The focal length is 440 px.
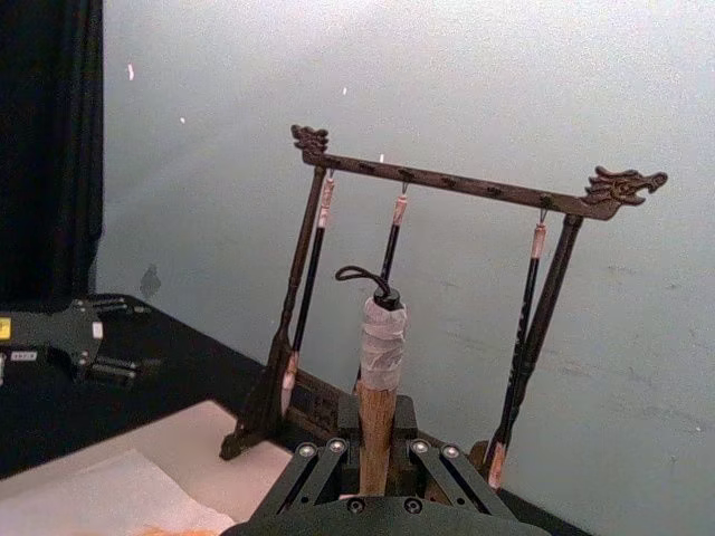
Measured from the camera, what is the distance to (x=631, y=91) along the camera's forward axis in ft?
1.46

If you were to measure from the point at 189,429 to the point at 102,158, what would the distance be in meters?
0.72

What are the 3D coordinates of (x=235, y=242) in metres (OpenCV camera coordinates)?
(-0.208, -0.045, 0.765)

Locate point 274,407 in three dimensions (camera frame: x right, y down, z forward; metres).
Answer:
(-0.092, 0.159, 0.503)

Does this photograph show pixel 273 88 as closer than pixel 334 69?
No

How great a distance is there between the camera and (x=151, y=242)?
895 mm

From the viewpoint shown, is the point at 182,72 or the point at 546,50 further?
the point at 182,72

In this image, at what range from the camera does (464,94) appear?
536 mm

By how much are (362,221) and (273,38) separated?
334 mm

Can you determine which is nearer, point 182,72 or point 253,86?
point 253,86

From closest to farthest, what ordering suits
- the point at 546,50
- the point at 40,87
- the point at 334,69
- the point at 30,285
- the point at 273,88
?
the point at 546,50 → the point at 334,69 → the point at 273,88 → the point at 40,87 → the point at 30,285

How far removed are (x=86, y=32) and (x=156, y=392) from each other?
31.19 inches

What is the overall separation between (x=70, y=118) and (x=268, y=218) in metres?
0.54

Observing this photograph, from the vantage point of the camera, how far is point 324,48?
2.098ft

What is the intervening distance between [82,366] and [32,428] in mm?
156

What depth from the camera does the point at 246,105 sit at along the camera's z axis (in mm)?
730

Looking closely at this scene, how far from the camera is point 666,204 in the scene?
0.43m

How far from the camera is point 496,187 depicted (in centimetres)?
36.0

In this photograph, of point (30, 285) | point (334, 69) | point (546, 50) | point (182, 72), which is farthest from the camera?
point (30, 285)

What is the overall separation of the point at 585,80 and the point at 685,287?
0.774ft

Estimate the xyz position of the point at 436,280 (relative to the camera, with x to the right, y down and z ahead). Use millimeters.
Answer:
(105, 16, 571)

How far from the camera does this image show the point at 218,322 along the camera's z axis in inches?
31.50

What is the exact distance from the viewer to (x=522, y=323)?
1.141 feet
